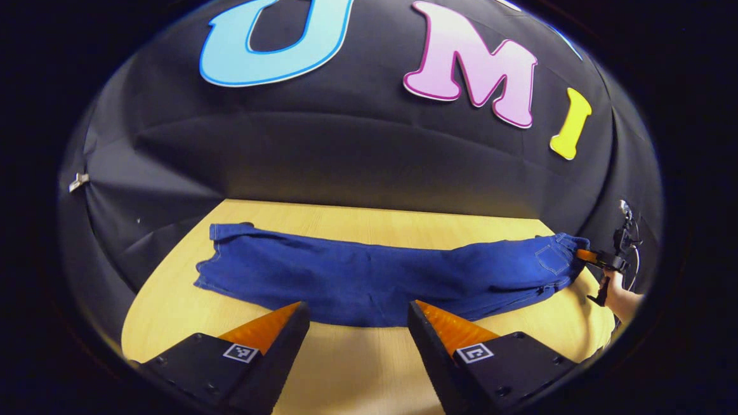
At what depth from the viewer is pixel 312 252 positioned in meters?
0.347

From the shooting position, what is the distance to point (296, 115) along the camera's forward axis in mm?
322

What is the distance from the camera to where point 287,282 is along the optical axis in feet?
0.929

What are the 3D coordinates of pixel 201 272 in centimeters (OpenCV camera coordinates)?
(-30.3, 13.1, 25.7)

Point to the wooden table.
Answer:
(348, 376)

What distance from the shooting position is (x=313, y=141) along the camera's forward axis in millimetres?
369

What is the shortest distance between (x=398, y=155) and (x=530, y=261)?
412 millimetres

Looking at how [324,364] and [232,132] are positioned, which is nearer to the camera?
[324,364]

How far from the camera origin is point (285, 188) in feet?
1.557

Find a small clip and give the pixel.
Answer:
(77,182)

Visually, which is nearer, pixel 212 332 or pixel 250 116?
pixel 212 332

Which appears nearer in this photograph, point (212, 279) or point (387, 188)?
point (212, 279)

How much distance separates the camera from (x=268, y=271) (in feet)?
0.957

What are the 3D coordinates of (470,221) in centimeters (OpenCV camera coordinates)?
(29.3, 4.2, 53.2)

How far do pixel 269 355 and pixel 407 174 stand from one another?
42.9cm

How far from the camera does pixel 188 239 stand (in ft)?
1.104

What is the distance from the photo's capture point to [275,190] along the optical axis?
481 millimetres

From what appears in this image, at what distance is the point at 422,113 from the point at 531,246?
45.2cm

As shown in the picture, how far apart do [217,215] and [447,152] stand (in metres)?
0.597
